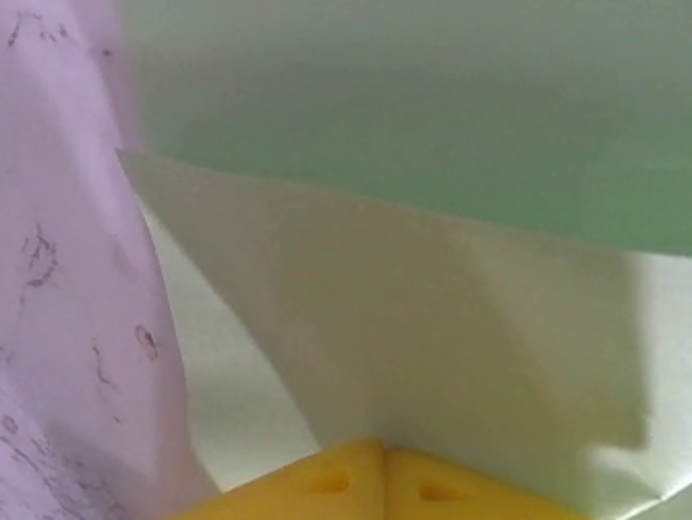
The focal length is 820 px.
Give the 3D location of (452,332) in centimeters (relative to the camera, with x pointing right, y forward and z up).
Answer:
(1.1, 8.1, -0.7)

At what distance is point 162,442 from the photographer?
0.13 metres

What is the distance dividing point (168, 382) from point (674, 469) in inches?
2.83

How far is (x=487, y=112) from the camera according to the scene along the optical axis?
71mm

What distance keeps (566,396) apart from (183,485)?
7.1 cm

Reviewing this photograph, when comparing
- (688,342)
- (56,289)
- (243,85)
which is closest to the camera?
(688,342)

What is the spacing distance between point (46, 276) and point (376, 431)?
0.07 m

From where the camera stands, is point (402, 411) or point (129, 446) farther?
point (129, 446)

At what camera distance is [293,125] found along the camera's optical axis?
0.283ft

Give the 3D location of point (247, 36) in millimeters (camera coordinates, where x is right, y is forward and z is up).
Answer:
(-11, 86, 24)

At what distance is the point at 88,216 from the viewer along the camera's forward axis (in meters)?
0.12

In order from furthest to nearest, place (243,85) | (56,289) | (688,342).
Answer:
1. (56,289)
2. (243,85)
3. (688,342)

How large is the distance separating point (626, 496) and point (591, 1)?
0.145 ft

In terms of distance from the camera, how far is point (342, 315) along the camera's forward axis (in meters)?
0.09

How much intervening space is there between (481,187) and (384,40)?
0.054 feet

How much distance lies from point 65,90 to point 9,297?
4.7 centimetres

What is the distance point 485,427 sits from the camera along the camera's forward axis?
8.3cm

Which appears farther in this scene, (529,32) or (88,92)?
(88,92)

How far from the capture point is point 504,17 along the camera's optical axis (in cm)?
6.6

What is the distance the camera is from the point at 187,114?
3.80 inches

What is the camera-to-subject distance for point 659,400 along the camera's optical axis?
2.71 inches

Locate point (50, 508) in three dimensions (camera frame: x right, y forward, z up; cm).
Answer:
(-5.5, 16.0, -4.6)

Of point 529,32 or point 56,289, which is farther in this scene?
point 56,289
